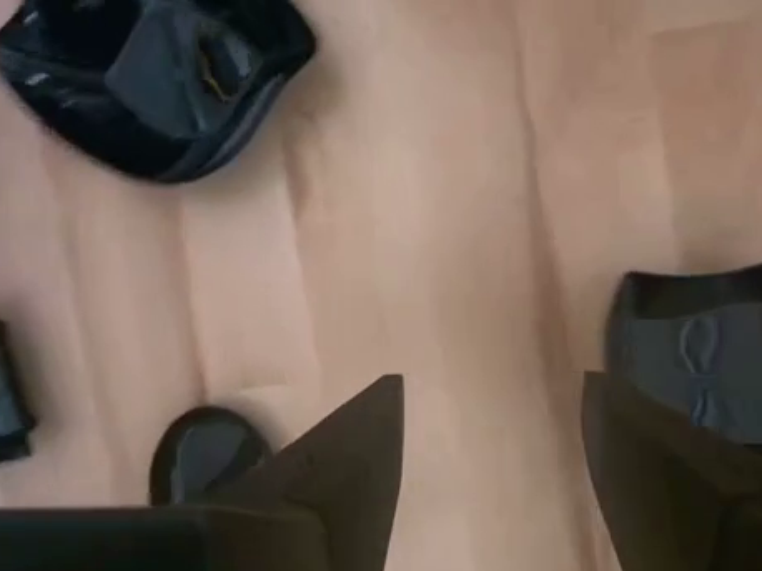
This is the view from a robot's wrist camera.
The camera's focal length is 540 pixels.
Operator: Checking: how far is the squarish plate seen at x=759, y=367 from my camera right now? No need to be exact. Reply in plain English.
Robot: Roughly 19 centimeters from the viewpoint.
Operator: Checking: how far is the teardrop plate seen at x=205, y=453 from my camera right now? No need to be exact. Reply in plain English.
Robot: Roughly 20 centimeters from the viewpoint.
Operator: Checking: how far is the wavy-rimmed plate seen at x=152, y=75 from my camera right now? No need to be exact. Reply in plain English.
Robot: Roughly 18 centimeters from the viewpoint.
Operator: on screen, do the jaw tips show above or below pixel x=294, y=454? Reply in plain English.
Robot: The jaw tips appear above pixel x=294, y=454 in the picture.
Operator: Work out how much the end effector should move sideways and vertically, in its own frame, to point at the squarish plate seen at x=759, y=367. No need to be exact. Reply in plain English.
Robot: It's 10 centimeters to the right and 3 centimeters down in the gripper's frame.
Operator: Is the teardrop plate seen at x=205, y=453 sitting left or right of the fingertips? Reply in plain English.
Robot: For the teardrop plate seen at x=205, y=453, it's left.
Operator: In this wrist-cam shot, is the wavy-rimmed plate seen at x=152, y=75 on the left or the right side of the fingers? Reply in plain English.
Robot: From what I can see, left.
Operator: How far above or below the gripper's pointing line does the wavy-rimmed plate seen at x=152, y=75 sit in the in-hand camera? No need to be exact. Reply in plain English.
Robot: Offset is 6 centimeters up.
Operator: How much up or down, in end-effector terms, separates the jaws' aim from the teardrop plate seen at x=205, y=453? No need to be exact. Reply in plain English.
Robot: Approximately 7 centimeters down.
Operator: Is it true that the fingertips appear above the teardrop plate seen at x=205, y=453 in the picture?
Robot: Yes.
